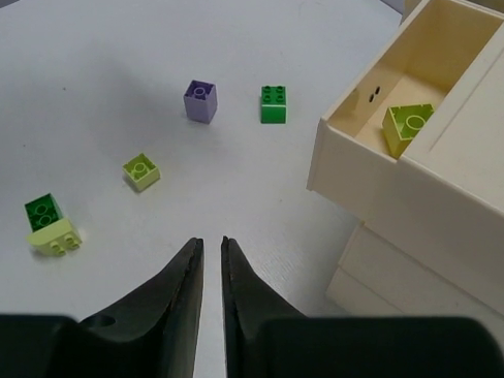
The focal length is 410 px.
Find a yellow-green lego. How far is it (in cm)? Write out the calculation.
Pixel: (58, 238)
Edge pixels: (36, 249), (75, 231)
Span in pixels = sqrt((75 - 36)^2 + (249 - 231)^2) = 43 px
True span: about 4.5 cm
Depth = focal length * true span / span in pixels = 410 * 4.5 / 43 = 42.9 cm
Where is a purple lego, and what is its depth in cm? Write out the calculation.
Pixel: (200, 98)
Edge pixels: (196, 120), (204, 82)
Span in pixels = sqrt((204 - 196)^2 + (120 - 82)^2) = 39 px
True span: about 4.8 cm
Depth = focal length * true span / span in pixels = 410 * 4.8 / 39 = 50.5 cm
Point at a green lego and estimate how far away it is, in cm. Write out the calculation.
Pixel: (274, 96)
Edge pixels: (274, 87), (274, 123)
Span in pixels = 123 - 87 = 36 px
True span: about 4.8 cm
Depth = focal length * true span / span in pixels = 410 * 4.8 / 36 = 54.7 cm
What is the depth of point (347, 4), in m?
0.637
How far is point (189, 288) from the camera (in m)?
0.114
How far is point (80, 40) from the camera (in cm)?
63.2
